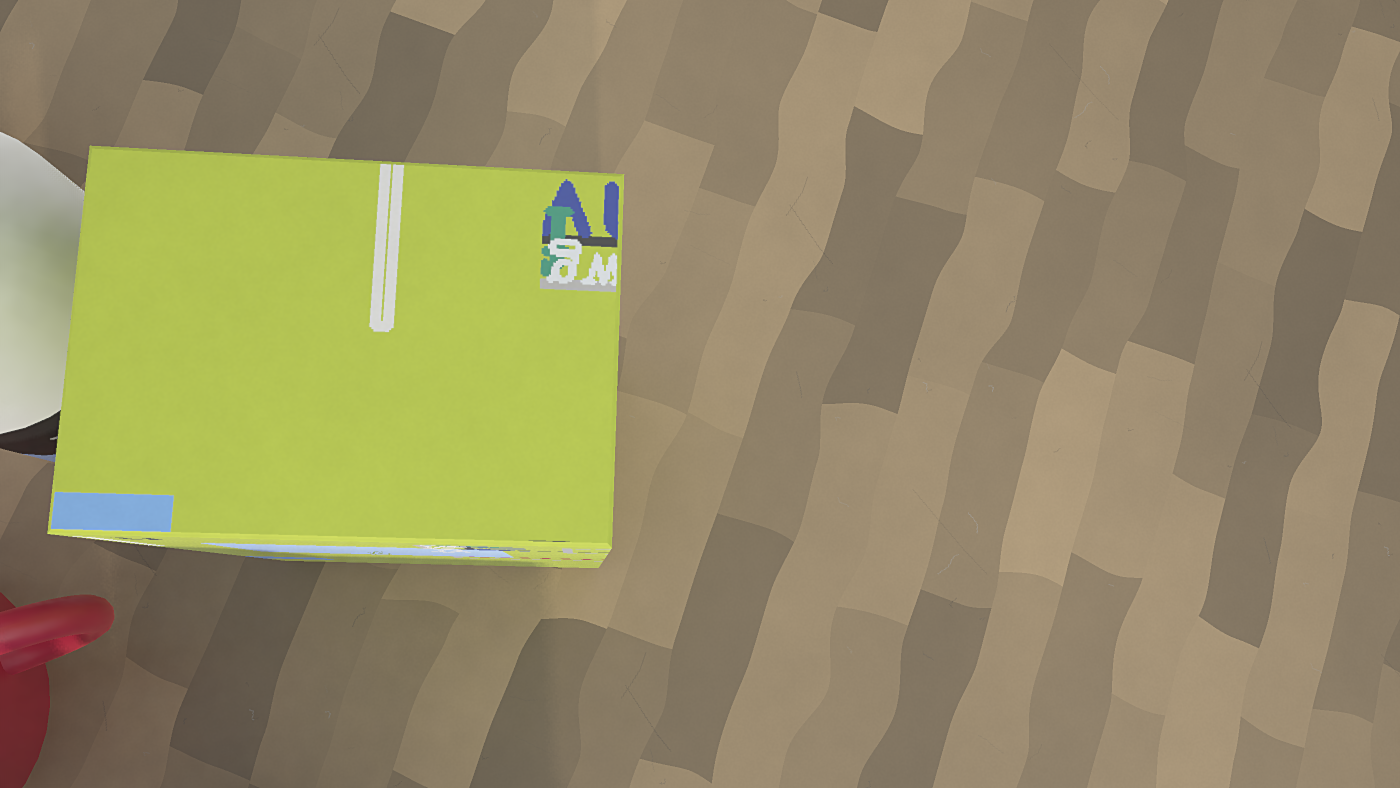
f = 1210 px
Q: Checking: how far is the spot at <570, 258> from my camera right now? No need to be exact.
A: about 22 cm
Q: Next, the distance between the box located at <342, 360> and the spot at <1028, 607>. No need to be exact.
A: about 25 cm
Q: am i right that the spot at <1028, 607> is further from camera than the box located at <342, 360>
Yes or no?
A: yes
